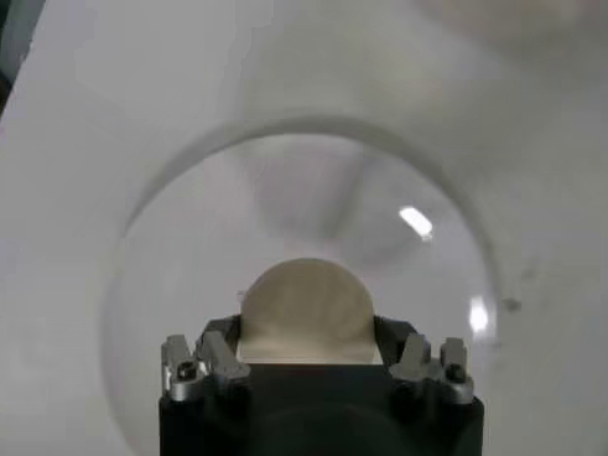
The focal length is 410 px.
depth at the point at (463, 206) = 14 inches
depth reading for the point at (141, 434) = 14 inches
viewer distance to the point at (152, 388) = 14 inches
the point at (356, 252) depth estimate = 14 inches
more distant: the point at (550, 245) or the point at (60, 68) = the point at (550, 245)
the point at (199, 110) camera range = 13 inches
